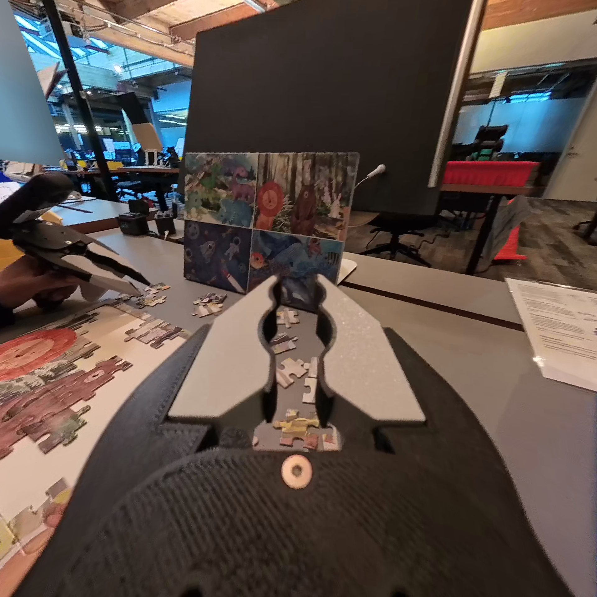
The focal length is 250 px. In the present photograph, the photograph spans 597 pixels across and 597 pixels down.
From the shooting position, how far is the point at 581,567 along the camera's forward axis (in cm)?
14.8

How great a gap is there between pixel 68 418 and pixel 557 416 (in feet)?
1.483

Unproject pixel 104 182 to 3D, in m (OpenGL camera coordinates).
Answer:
(-1.118, 0.667, -1.447)

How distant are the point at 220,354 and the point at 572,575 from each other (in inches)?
9.52

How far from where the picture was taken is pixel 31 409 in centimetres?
23.8

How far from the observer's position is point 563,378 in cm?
27.2

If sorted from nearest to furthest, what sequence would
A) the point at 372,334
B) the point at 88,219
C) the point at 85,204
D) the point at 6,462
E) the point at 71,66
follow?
the point at 372,334 < the point at 6,462 < the point at 88,219 < the point at 85,204 < the point at 71,66

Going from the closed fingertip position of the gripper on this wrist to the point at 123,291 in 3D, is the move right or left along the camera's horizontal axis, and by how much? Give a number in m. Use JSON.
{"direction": "left", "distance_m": 0.262}

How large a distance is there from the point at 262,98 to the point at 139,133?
280.6 cm

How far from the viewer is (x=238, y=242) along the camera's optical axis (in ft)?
1.376

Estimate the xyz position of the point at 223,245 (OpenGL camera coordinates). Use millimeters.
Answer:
(-130, 92, -434)

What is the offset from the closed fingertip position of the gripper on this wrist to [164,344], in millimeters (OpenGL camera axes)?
(-171, -73, -167)

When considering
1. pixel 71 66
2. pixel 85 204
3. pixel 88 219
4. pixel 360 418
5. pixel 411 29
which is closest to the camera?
pixel 360 418

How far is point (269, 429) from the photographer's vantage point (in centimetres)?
22.3

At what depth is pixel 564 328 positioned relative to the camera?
349 mm

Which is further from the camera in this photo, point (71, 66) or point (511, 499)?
point (71, 66)

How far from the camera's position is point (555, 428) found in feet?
0.732

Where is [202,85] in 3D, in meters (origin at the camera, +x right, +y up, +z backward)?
(-0.175, 0.387, -0.456)

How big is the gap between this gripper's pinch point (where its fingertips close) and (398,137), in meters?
0.294

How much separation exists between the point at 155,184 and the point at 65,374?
324.8cm

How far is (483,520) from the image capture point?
44mm

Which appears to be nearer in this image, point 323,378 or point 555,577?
point 555,577

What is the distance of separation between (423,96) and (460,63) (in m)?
0.046

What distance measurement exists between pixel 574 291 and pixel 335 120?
50.3cm

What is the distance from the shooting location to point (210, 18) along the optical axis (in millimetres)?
4979

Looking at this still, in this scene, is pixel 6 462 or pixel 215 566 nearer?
pixel 215 566

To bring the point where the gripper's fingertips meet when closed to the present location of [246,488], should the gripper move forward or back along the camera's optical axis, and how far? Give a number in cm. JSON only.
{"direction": "back", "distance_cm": 10.5}
